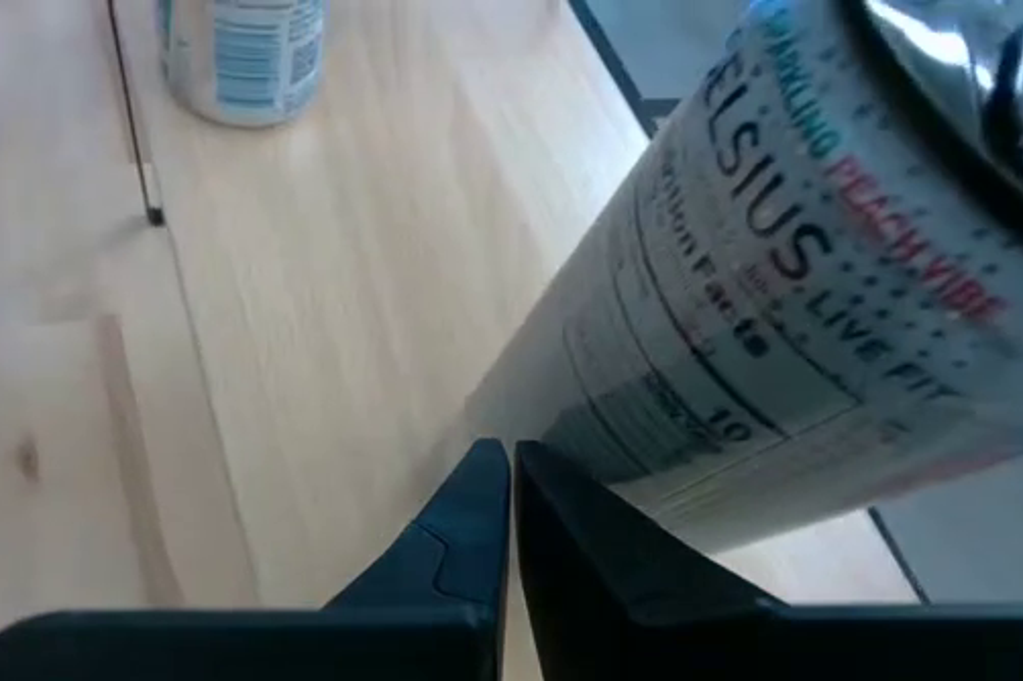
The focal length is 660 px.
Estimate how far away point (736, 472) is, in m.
0.093
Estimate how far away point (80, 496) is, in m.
0.295
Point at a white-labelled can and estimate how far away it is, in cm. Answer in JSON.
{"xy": [241, 43], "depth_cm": 19.6}
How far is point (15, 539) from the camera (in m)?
0.280
